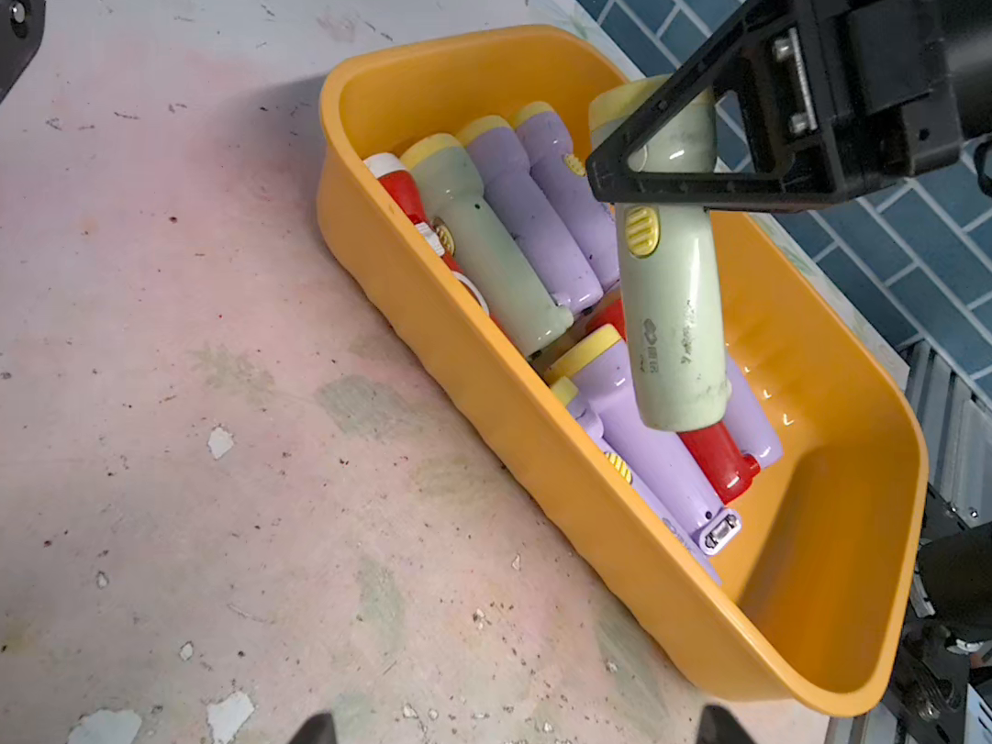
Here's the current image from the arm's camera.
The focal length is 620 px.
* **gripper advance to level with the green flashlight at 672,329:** 0.141 meters.
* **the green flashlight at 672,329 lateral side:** Right.
